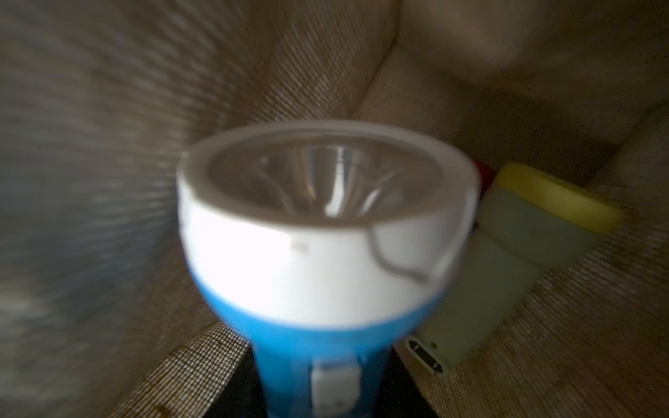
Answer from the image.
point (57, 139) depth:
42 mm
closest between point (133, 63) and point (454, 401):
point (133, 63)
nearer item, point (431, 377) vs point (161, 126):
point (161, 126)
